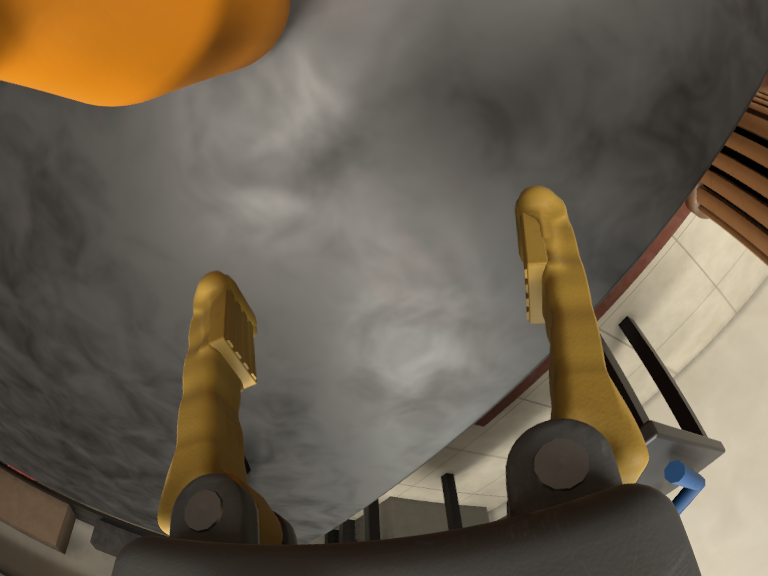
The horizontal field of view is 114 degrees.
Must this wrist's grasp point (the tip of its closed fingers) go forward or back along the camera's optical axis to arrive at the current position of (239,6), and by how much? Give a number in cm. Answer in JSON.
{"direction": "back", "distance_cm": 5.0}

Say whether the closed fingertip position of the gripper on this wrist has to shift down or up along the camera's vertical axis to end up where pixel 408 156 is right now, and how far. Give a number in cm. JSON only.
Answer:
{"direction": "up", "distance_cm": 6.1}

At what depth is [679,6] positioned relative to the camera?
137 millimetres

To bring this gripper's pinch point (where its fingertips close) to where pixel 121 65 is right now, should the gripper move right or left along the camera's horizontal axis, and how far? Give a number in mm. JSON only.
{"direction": "left", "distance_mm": 55}

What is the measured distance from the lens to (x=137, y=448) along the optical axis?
14.94 inches

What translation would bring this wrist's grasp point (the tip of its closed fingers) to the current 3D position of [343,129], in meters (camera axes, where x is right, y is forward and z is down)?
(-0.018, 0.054, -0.073)

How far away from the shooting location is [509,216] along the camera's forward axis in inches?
8.81

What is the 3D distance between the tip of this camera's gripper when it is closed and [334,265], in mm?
107

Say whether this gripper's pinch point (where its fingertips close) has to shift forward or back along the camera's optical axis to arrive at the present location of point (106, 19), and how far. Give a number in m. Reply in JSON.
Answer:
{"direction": "back", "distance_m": 0.087}

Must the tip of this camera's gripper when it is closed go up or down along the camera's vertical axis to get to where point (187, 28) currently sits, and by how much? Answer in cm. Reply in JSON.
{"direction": "up", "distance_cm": 5.2}

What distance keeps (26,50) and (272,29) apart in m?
0.117

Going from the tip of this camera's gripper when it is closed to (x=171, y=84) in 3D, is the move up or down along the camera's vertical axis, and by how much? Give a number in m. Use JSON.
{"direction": "up", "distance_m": 0.046}

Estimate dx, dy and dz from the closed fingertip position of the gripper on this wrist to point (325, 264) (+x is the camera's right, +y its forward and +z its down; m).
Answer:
(-0.033, 0.103, -0.005)

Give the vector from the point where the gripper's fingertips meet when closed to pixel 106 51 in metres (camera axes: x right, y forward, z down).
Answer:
(-0.054, -0.081, -0.039)

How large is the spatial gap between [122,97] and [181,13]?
0.094ft

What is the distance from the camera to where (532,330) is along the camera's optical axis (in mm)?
283

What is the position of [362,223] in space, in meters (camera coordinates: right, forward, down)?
(-0.013, 0.223, -0.038)

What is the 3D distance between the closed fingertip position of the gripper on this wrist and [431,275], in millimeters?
117

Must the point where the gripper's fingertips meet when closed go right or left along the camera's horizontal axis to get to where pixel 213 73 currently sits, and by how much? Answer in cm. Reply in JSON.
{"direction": "left", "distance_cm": 5.7}
